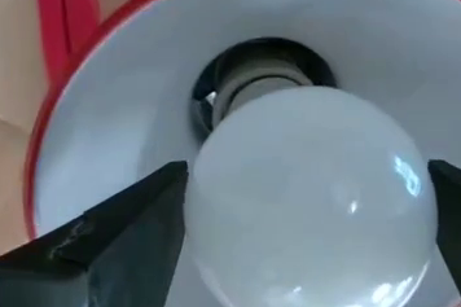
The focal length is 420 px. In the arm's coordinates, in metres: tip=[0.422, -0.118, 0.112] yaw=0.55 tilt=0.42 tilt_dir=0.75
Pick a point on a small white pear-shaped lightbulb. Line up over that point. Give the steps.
Small white pear-shaped lightbulb: pixel (303, 201)
Spot straight below the gripper: (308, 177)
Error right in the picture ≈ -0.011 m
Error up in the picture ≈ 0.005 m, ignoring height (the point only appears below the landing spot because of the viewpoint)
Picture right, in the arm's axes = (cos(yaw), sin(yaw)) = (cos(0.55), sin(0.55)) = (0.853, 0.523)
Picture up, in the arm's axes = (-sin(yaw), cos(yaw)) = (-0.523, 0.853)
Move = error right × picture right + error up × picture up = -0.011 × (0.853, 0.523) + 0.005 × (-0.523, 0.853) = (-0.012, -0.001) m
Target = tip + move = (0.422, -0.118) + (-0.012, -0.001) = (0.410, -0.119) m
Distance to move = √((-0.012)² + (-0.001)²) = 0.012 m
Lined up before moving (within 0.02 m)? 0.012 < 0.02, so yes
